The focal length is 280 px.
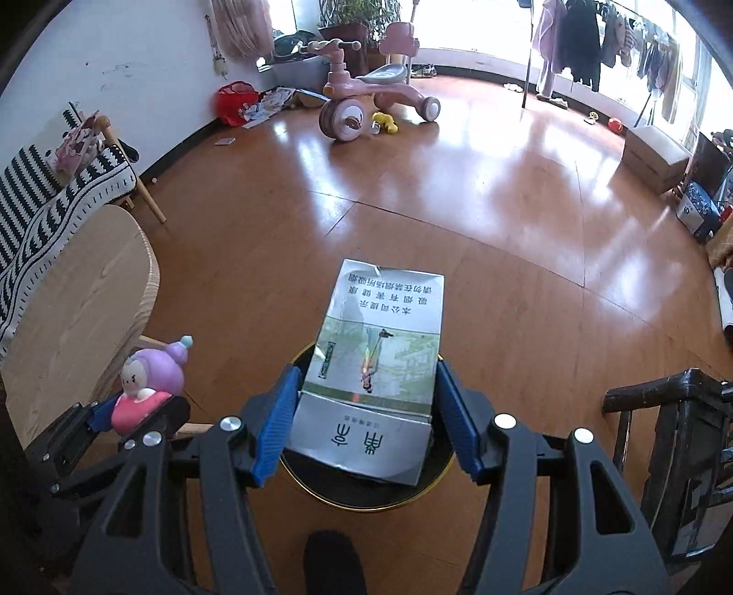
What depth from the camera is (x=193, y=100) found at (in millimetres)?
1341

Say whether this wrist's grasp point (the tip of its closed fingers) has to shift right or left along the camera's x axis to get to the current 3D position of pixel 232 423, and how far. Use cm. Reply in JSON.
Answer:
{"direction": "left", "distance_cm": 4.2}

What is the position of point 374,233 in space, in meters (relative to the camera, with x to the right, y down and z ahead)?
(0.016, -0.204, 0.839)

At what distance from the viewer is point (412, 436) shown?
0.100 m

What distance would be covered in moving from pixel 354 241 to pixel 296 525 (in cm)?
76.2

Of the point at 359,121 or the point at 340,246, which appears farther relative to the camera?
the point at 359,121

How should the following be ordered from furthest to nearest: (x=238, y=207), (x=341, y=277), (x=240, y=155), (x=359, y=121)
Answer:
(x=240, y=155), (x=359, y=121), (x=238, y=207), (x=341, y=277)

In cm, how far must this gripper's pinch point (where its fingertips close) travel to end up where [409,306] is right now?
3.8

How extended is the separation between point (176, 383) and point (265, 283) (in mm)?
672

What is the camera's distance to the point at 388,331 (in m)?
0.127

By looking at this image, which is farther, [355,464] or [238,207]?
[238,207]

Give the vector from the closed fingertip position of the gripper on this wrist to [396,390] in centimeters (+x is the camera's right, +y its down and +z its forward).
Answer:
(1.0, 0.1, -1.8)

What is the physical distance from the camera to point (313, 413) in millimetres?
109

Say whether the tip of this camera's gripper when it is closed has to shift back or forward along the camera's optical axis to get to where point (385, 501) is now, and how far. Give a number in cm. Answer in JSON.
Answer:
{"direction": "forward", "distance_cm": 14.4}

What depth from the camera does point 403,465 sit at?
0.094 meters

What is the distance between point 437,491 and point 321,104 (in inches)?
82.17

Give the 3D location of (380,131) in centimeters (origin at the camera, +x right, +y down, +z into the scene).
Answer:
(5.6, -85.9, 124.5)

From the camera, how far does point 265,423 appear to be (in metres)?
0.077

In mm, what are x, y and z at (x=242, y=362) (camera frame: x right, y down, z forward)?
(-318, 156, 644)

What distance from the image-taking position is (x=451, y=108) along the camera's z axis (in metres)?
1.432

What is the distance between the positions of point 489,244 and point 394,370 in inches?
30.59

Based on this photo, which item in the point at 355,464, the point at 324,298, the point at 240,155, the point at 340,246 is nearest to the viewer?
the point at 355,464

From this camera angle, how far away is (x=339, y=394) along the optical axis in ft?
0.368

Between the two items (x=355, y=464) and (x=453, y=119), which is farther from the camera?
(x=453, y=119)

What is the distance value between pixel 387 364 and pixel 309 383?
3.5cm

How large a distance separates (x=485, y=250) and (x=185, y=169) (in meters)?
1.754

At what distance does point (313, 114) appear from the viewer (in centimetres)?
152.1
